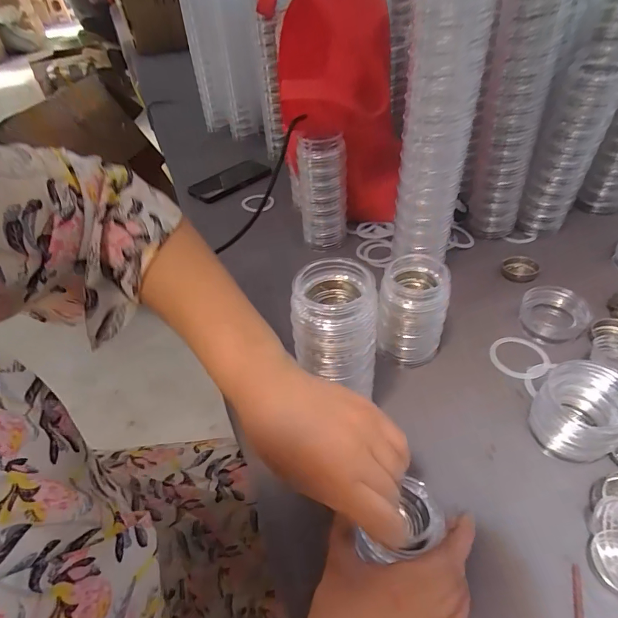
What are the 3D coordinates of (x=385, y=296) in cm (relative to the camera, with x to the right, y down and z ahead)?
(7.7, -1.2, 40.4)

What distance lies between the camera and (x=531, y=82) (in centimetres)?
48.1

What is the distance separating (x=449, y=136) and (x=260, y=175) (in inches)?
18.84

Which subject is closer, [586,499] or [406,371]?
[586,499]

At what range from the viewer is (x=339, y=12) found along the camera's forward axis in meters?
0.518

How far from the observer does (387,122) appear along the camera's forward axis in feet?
1.842

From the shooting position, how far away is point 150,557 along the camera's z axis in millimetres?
287

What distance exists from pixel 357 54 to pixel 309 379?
20.98 inches

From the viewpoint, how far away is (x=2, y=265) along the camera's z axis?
9.05 inches

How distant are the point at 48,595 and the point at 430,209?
465 millimetres

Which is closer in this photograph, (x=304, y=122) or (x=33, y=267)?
(x=33, y=267)

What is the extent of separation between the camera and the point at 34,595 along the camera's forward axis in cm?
20.6

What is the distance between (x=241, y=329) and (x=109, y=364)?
1.219 metres

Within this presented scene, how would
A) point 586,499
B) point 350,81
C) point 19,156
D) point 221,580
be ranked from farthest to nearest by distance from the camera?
point 350,81 > point 221,580 > point 586,499 > point 19,156

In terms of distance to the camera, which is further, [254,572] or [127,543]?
[254,572]

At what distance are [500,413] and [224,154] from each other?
1.141 metres

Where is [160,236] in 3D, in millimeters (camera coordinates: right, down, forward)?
(-106, -51, 283)

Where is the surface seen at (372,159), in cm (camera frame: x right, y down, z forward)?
(9.8, -23.1, 63.7)

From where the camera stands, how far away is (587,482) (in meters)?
0.339

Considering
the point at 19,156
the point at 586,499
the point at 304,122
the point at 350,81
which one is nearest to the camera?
the point at 19,156

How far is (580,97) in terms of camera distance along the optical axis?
50.6 centimetres

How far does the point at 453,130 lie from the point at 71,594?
1.554ft

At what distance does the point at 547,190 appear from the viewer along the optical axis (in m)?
0.577
